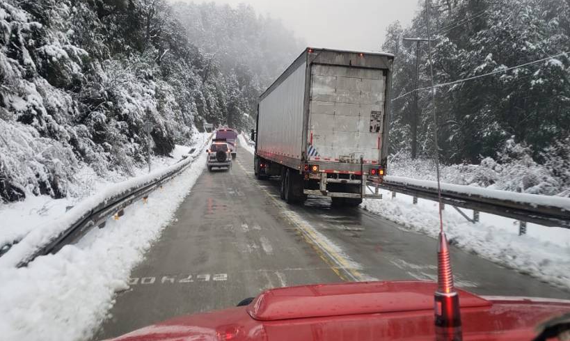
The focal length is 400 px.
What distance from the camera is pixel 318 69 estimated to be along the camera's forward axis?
37.1 ft

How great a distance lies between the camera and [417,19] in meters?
41.7

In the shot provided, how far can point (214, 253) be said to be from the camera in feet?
22.5

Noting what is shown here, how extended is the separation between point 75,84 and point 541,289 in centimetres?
1661

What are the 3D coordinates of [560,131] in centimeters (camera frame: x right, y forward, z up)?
(1471, 2144, 206)

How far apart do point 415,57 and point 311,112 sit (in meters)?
31.5

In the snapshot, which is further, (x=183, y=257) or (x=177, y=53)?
(x=177, y=53)

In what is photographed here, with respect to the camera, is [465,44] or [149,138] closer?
[149,138]

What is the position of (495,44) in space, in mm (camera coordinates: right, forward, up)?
(12989, 24719, 7781)

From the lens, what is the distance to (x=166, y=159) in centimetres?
3221

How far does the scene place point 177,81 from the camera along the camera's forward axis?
4972 cm

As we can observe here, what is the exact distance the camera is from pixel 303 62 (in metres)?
11.6

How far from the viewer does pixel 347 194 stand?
455 inches

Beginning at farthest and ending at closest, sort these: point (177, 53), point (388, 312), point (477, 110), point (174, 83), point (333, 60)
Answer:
point (177, 53)
point (174, 83)
point (477, 110)
point (333, 60)
point (388, 312)

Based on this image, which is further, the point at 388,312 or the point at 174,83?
the point at 174,83

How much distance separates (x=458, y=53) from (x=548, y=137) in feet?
28.9

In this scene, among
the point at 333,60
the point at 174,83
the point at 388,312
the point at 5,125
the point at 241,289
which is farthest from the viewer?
the point at 174,83

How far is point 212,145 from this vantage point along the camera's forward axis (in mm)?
28510

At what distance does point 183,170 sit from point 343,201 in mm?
14704

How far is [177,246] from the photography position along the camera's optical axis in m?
7.41

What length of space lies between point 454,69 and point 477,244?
80.2ft

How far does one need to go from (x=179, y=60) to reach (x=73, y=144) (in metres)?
47.9

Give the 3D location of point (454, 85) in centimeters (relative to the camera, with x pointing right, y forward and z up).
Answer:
(1142, 2696, 569)
